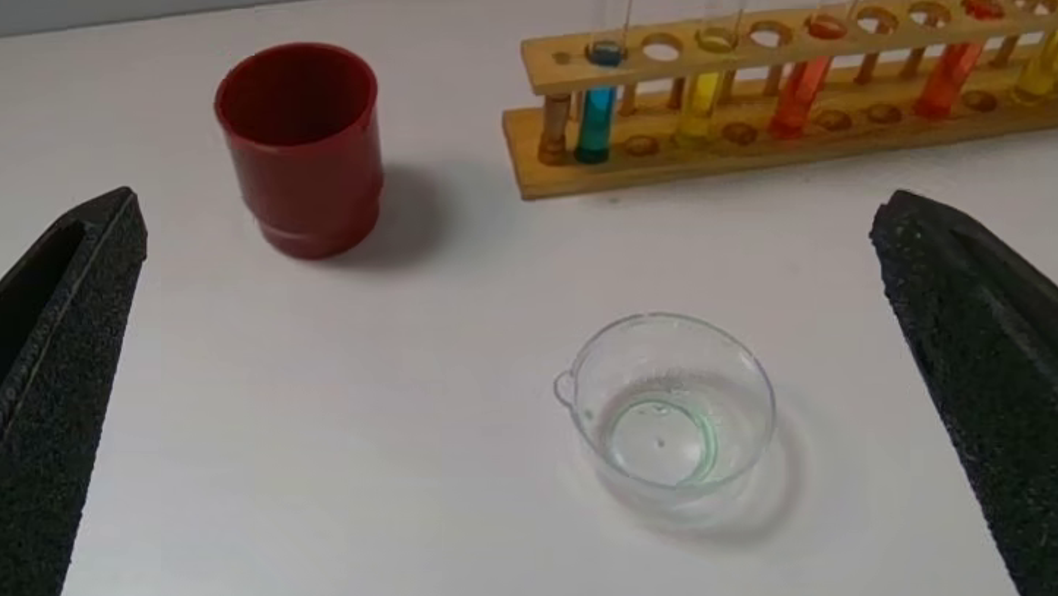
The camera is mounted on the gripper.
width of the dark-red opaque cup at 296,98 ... 2.8 in
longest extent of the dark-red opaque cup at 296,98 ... 4.4 in
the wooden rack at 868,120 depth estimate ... 21.4 in
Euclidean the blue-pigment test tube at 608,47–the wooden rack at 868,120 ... 7.0 in
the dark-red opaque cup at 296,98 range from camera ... 20.3 in
